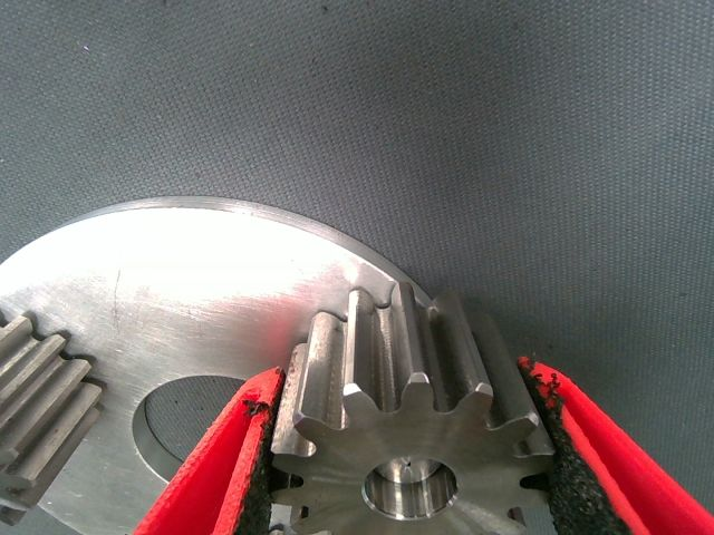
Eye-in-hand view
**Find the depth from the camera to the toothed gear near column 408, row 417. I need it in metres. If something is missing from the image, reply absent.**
0.067 metres

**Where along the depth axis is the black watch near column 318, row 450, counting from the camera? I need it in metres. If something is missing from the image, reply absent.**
absent

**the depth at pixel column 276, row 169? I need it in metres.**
0.083 metres

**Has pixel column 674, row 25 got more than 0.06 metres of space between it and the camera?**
yes

